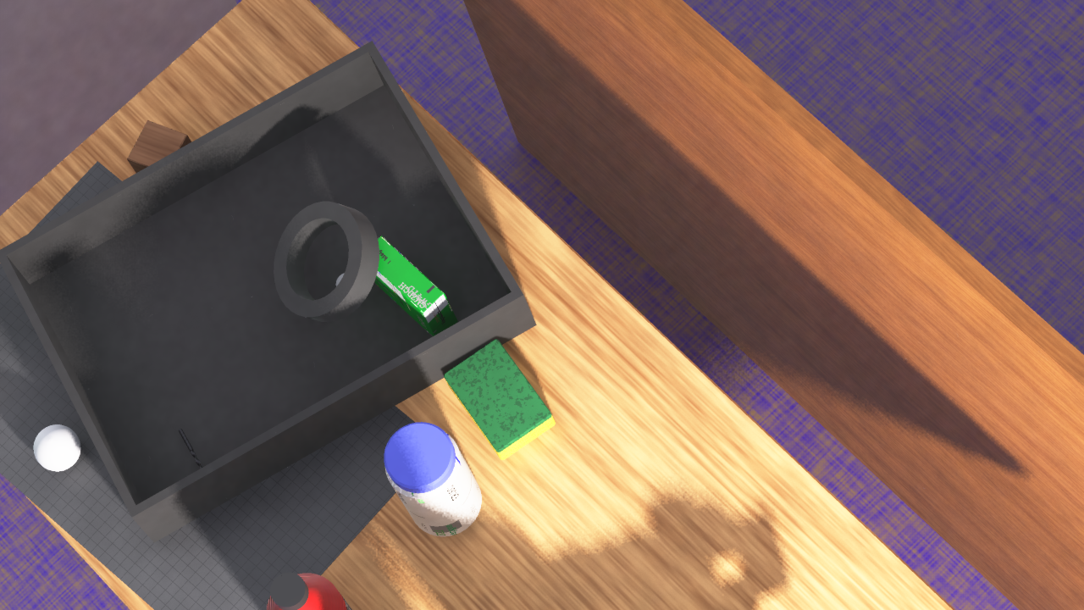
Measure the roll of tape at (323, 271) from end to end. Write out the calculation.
Actual size ≈ 10.6 cm
Endpoints: (310, 317), (342, 205)
Apparent size = √((342 - 310)² + (317 - 205)²) = 116 px
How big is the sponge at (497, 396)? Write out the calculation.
Actual size ≈ 9.7 cm
Endpoints: (469, 356), (529, 441)
Apparent size = √((529 - 469)² + (441 - 356)²) = 104 px
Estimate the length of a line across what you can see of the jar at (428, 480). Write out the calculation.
Actual size ≈ 6.5 cm
Endpoints: (399, 498), (464, 460)
Apparent size = √((464 - 399)² + (498 - 460)²) = 75 px
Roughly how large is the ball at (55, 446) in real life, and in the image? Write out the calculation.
Actual size ≈ 4.2 cm
Endpoints: (40, 431), (73, 464)
Apparent size = √((73 - 40)² + (464 - 431)²) = 47 px
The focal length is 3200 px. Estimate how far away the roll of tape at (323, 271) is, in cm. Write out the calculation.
Depth = focal length × actual size / apparent size = 3200 × 10.6 / 116 = 292.4 cm
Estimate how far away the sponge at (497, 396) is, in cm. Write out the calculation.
Depth = focal length × actual size / apparent size = 3200 × 9.7 / 104 = 298.5 cm
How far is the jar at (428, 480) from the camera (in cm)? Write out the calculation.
Depth = focal length × actual size / apparent size = 3200 × 6.5 / 75 = 277.3 cm
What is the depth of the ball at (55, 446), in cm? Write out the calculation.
Depth = focal length × actual size / apparent size = 3200 × 4.2 / 47 = 286.0 cm
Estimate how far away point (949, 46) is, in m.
3.741
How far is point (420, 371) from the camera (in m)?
2.881
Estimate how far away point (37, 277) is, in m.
3.012
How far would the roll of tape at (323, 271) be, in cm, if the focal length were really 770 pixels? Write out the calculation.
Depth = focal length × actual size / apparent size = 770 × 10.6 / 116 = 70.4 cm
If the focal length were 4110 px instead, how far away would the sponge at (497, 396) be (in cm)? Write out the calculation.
Depth = focal length × actual size / apparent size = 4110 × 9.7 / 104 = 383.3 cm
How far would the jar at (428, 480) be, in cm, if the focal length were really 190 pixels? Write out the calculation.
Depth = focal length × actual size / apparent size = 190 × 6.5 / 75 = 16.5 cm
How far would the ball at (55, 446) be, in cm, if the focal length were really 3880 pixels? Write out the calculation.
Depth = focal length × actual size / apparent size = 3880 × 4.2 / 47 = 346.7 cm
